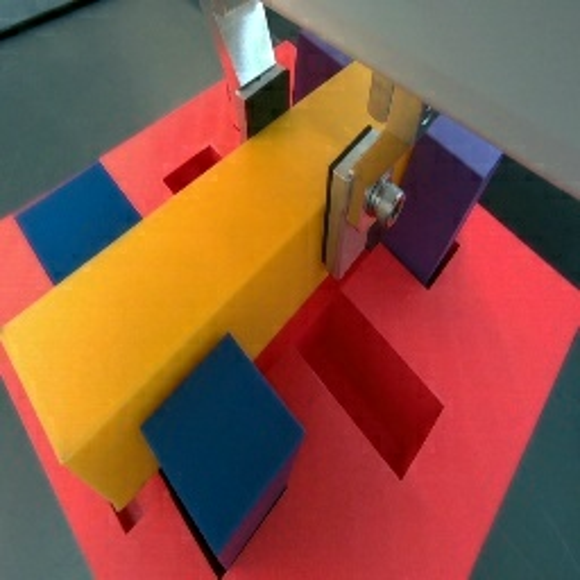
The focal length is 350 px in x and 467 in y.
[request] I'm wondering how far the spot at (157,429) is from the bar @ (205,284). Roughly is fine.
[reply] 3 cm
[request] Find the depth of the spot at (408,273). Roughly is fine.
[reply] 18 cm
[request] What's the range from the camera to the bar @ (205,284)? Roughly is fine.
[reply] 10 cm
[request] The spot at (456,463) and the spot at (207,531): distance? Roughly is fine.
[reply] 11 cm
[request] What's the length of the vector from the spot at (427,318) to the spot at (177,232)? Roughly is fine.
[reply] 12 cm
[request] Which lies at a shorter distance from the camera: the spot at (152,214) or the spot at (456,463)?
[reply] The spot at (152,214)
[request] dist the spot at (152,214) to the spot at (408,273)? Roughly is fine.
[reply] 13 cm
